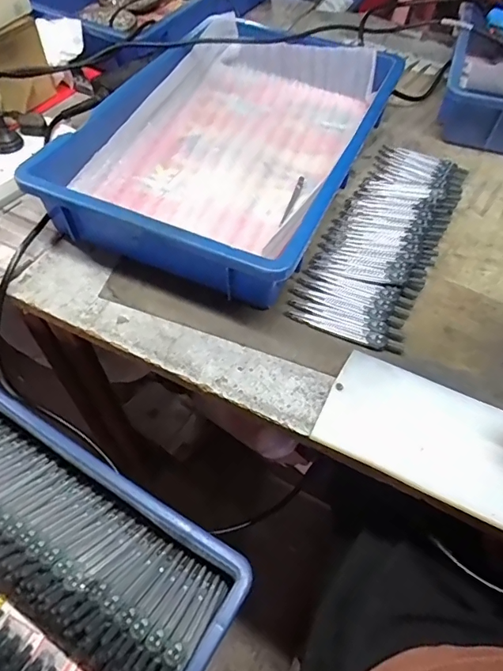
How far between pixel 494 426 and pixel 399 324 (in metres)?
0.12

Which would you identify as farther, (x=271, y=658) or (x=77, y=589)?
(x=271, y=658)

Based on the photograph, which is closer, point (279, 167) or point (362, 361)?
point (362, 361)

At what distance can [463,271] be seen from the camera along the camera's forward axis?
1.601 ft

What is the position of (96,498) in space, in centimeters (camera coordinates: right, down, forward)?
(-15.7, 16.4, 47.6)

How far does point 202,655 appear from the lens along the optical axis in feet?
1.24

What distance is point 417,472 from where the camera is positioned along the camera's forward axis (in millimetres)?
360

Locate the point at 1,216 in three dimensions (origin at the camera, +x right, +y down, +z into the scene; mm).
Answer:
(-276, -132, 511)

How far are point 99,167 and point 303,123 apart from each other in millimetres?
284

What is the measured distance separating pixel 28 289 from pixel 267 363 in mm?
248

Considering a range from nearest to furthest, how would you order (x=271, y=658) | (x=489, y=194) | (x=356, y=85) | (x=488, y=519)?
1. (x=488, y=519)
2. (x=489, y=194)
3. (x=356, y=85)
4. (x=271, y=658)

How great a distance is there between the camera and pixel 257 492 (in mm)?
925

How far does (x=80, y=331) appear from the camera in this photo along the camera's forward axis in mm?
437

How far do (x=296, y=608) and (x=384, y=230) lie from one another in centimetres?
67.3

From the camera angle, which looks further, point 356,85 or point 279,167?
point 356,85

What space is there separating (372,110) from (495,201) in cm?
17.8

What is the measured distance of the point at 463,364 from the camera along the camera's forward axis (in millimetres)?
418

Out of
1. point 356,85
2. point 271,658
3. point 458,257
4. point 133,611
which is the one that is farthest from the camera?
point 271,658

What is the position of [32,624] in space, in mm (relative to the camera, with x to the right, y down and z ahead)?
(-203, 268, 443)

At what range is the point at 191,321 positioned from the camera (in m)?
0.44

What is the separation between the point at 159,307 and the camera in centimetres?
45.0

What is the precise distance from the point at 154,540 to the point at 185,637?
0.10 metres

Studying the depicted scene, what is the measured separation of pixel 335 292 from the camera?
1.509 ft
